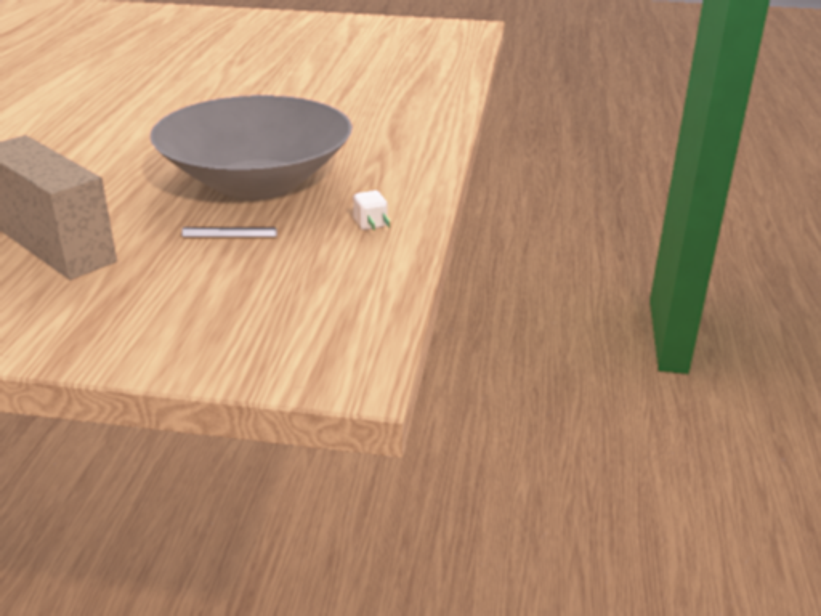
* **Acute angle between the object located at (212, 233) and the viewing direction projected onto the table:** 89°
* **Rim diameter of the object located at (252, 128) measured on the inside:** 17 cm
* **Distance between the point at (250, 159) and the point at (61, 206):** 23 cm
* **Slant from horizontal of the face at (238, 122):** 46°
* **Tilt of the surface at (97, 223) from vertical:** 0°
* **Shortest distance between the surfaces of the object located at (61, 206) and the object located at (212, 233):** 6 cm
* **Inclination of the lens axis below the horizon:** 32°
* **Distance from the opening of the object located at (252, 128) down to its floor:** 5 cm
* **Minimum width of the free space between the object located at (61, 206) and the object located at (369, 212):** 19 cm
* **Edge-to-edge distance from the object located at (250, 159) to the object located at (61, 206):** 8 cm
